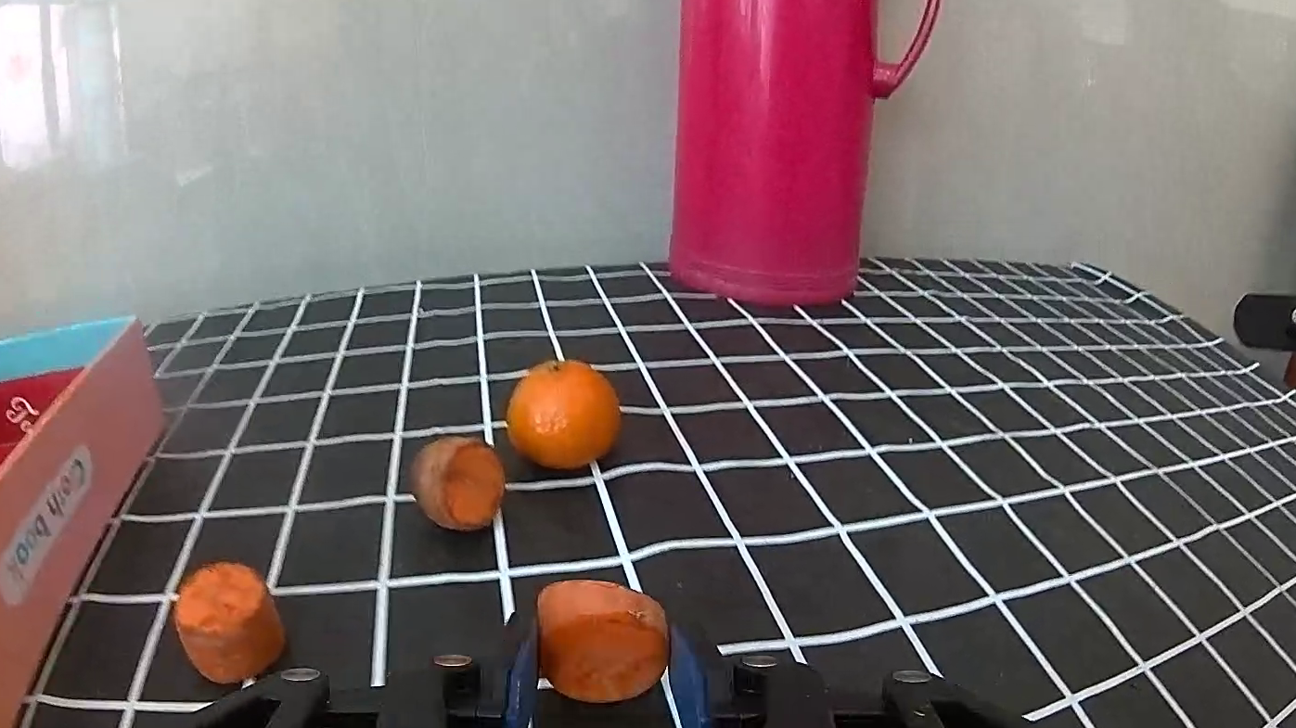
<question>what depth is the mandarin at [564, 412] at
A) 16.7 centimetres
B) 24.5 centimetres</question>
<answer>B</answer>
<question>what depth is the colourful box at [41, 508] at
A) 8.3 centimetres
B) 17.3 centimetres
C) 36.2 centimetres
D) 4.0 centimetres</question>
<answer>B</answer>
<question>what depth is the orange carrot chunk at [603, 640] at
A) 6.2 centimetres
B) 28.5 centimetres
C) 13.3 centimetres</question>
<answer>C</answer>
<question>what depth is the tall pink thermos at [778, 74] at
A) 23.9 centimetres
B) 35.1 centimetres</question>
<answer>B</answer>
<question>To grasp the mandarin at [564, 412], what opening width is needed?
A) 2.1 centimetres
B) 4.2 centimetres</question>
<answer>B</answer>
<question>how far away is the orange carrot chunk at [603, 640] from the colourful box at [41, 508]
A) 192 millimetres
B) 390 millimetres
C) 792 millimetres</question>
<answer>A</answer>
